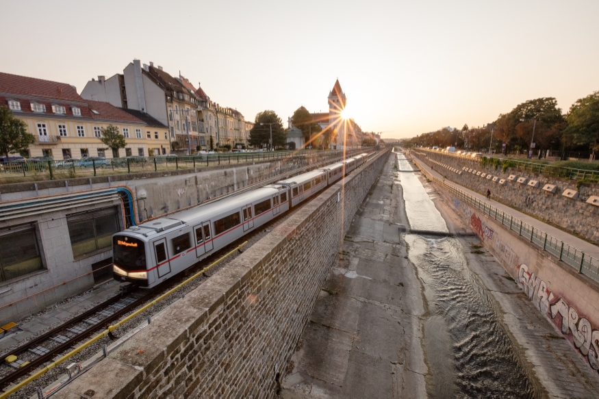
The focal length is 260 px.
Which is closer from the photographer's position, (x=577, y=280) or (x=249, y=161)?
(x=577, y=280)

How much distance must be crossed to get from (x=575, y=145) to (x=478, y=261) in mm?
41033

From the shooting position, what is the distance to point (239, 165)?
1042 inches

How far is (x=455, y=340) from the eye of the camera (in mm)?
9836

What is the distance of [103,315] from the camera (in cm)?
914

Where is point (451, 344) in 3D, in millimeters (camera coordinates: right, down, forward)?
(5542, 5292, 9578)

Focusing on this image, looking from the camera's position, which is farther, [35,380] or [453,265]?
[453,265]

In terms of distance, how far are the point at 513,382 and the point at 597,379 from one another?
2.68 m

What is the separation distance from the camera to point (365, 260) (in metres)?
15.2

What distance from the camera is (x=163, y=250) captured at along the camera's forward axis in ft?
32.4

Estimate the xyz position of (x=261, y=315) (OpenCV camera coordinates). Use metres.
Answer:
(-0.89, 2.73, 6.20)

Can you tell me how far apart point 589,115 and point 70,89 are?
2468 inches

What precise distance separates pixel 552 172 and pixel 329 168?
19.5 metres

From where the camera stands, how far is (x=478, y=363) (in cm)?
879

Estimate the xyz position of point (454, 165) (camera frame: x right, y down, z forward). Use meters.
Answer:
(29.21, -6.31, 49.38)

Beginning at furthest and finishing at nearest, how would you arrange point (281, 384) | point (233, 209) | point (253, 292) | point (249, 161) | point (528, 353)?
point (249, 161) → point (233, 209) → point (528, 353) → point (281, 384) → point (253, 292)

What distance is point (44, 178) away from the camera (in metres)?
11.5

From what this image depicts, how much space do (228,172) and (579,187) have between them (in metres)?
26.0

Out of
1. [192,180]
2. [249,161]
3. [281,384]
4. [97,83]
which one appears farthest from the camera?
[97,83]

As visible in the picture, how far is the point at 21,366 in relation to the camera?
694cm

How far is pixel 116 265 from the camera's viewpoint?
1004 cm

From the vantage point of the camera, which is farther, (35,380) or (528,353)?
(528,353)

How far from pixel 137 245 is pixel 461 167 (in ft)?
160
